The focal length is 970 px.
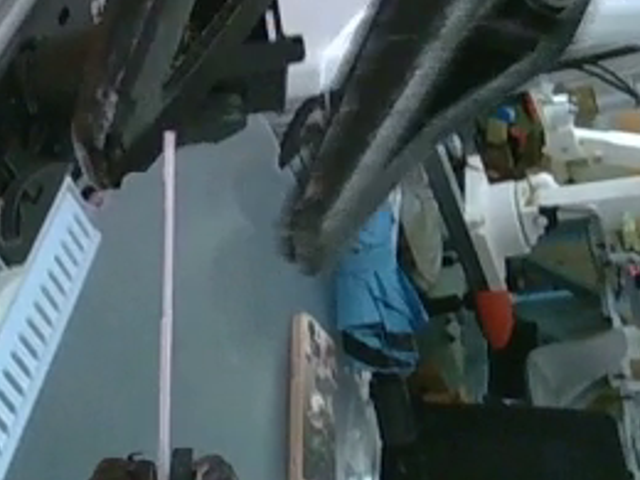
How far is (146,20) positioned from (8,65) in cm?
38.3

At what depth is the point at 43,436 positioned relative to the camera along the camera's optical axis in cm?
46.5

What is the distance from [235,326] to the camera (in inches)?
27.57

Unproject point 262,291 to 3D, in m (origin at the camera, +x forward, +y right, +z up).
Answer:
(0.756, -0.047, -0.040)

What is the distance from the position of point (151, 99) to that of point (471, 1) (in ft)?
0.142

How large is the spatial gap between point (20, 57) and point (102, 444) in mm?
210

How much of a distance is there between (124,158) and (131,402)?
43.8 cm

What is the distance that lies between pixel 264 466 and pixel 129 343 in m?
0.190

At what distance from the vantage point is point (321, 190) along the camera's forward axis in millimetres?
115

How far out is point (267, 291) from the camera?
767mm

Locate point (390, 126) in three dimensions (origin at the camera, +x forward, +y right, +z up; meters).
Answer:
(0.117, 0.008, 0.014)

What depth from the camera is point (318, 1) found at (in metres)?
0.429

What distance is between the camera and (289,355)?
0.783m

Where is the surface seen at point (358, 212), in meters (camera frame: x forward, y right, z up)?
(0.122, 0.004, 0.003)

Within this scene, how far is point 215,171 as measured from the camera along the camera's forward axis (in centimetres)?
71.5

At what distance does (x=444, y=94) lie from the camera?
5.71 inches

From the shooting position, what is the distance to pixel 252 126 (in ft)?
2.611
